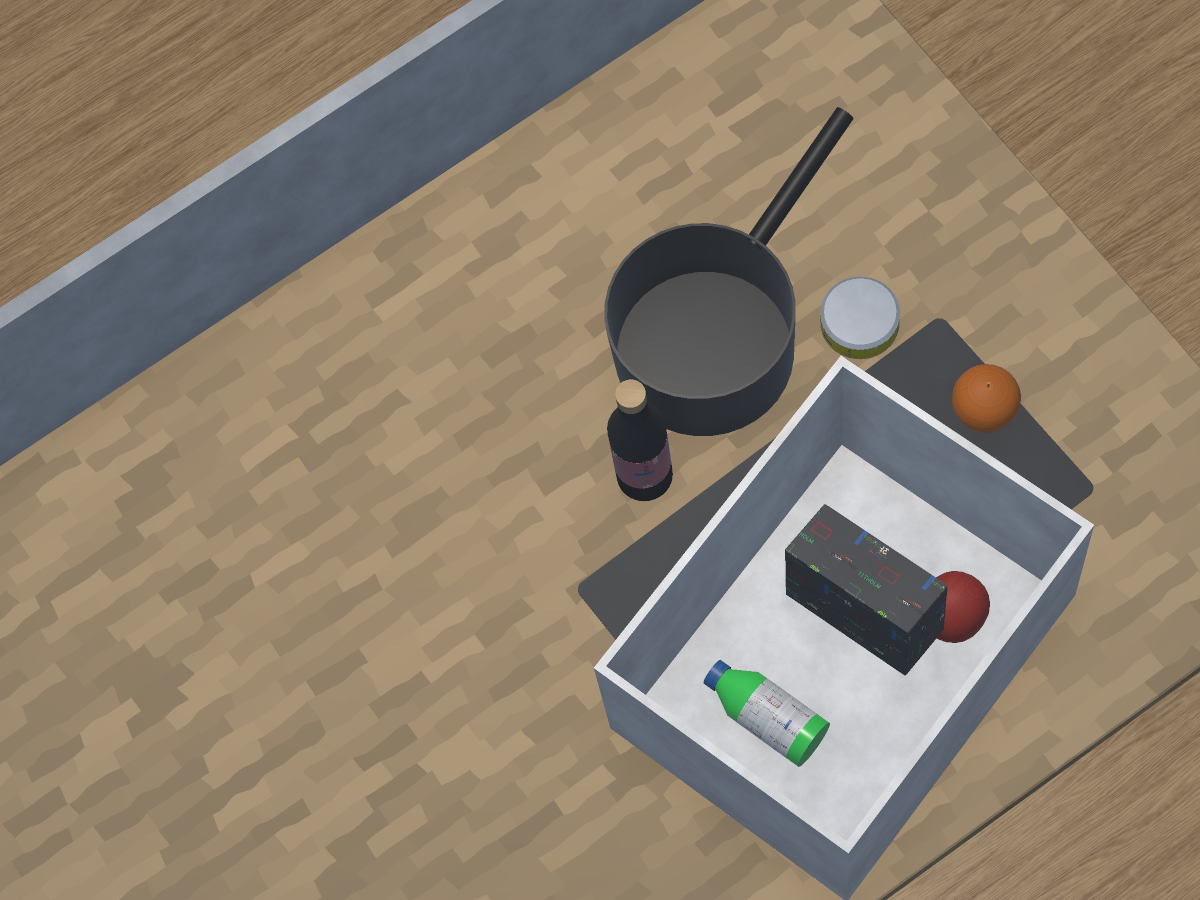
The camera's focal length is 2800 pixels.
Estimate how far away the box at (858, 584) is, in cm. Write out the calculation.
True size ≈ 17.1 cm
Opposite edges: (794, 540), (936, 637)
Size in pixels = √((936 - 794)² + (637 - 540)²) = 172 px
Distance = focal length × true size / size in pixels = 2800 × 17.1 / 172 = 278.4 cm
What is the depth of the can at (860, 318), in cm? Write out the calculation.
True size ≈ 8.4 cm
Opposite edges: (820, 318), (899, 318)
Size in pixels = 899 - 820 = 79 px
Distance = focal length × true size / size in pixels = 2800 × 8.4 / 79 = 297.7 cm
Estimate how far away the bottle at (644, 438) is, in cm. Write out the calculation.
True size ≈ 5.8 cm
Opposite edges: (610, 444), (666, 435)
Size in pixels = √((666 - 610)² + (444 - 435)²) = 57 px
Distance = focal length × true size / size in pixels = 2800 × 5.8 / 57 = 284.9 cm
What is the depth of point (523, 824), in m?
2.85
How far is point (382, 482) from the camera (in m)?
3.00
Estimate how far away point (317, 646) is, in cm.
294.0
